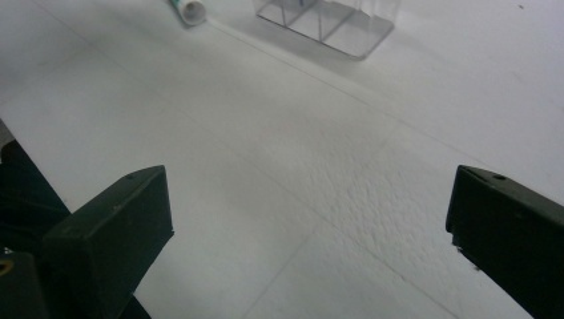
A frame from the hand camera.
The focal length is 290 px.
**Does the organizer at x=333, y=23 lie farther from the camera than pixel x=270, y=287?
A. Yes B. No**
A

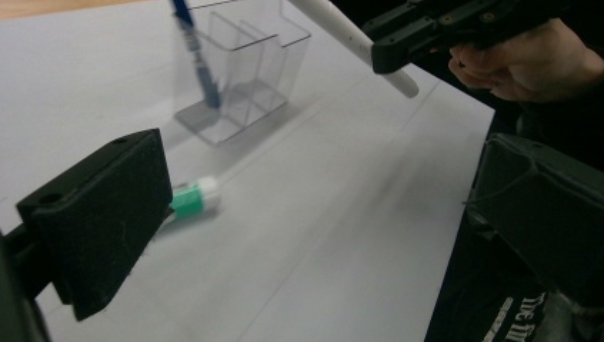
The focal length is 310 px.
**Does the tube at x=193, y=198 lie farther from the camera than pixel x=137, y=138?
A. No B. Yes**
B

